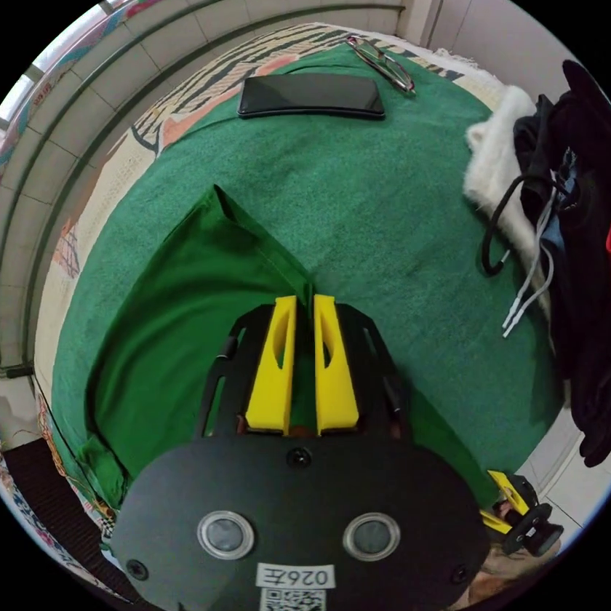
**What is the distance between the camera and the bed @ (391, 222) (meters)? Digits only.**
0.20

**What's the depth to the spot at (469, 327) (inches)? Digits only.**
8

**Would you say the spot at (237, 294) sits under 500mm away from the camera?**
yes

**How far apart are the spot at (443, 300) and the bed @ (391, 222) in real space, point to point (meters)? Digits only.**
0.10

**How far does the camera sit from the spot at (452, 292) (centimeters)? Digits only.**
19

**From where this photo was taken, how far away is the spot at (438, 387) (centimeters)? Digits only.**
19

